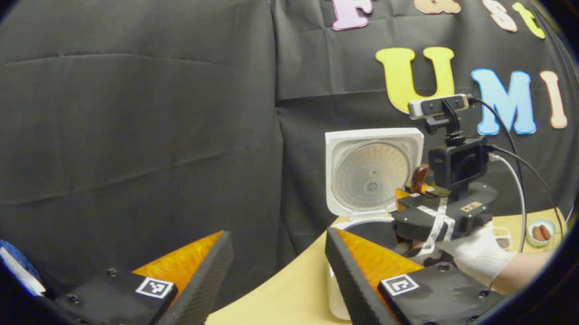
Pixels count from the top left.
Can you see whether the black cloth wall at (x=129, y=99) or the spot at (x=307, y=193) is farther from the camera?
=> The spot at (x=307, y=193)
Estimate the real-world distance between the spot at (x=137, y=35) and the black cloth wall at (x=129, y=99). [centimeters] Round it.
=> Around 28 cm
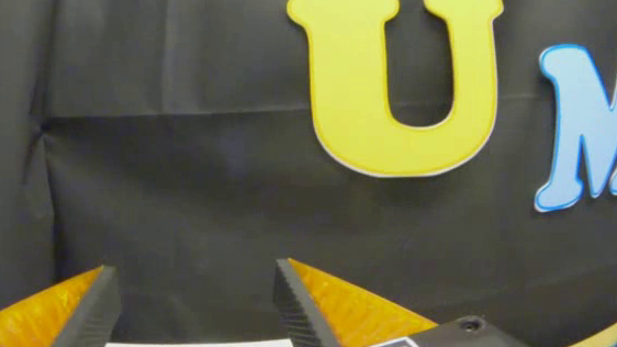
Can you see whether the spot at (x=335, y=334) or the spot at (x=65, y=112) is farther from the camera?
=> The spot at (x=65, y=112)
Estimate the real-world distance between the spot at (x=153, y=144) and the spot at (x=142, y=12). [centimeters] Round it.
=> Around 31 cm
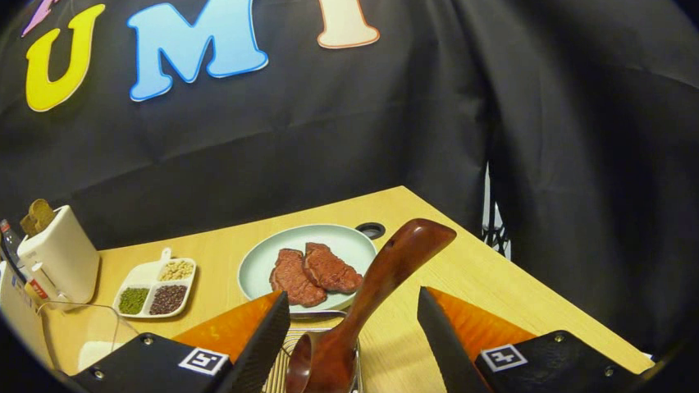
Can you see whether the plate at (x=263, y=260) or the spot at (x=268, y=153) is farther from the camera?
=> The spot at (x=268, y=153)
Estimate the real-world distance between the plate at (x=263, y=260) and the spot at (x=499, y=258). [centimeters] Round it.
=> Around 35 cm
